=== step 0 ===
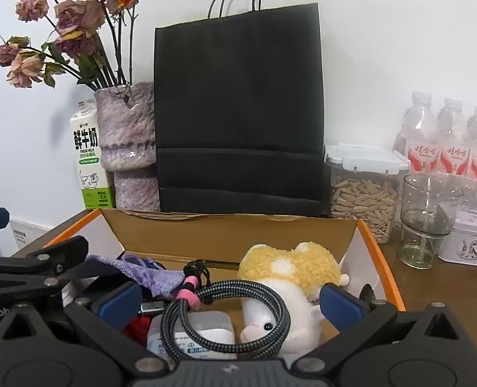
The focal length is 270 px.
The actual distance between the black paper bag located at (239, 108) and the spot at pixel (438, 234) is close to thirty-two centimetres.
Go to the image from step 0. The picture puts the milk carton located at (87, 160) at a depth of fifty centimetres.
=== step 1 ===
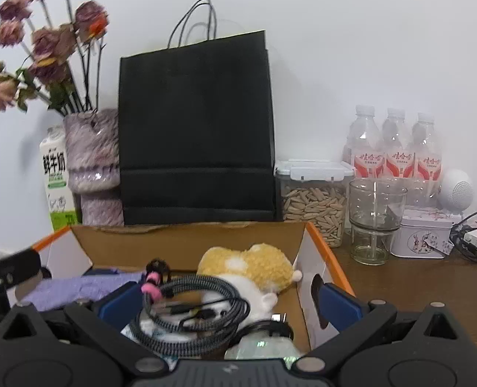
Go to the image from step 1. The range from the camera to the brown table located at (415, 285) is twenty-nine centimetres.
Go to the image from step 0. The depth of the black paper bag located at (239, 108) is thirty-seven centimetres.
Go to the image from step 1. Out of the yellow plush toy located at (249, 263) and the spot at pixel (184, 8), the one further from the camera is the spot at pixel (184, 8).
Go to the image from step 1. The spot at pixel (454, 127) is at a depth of forty-two centimetres.
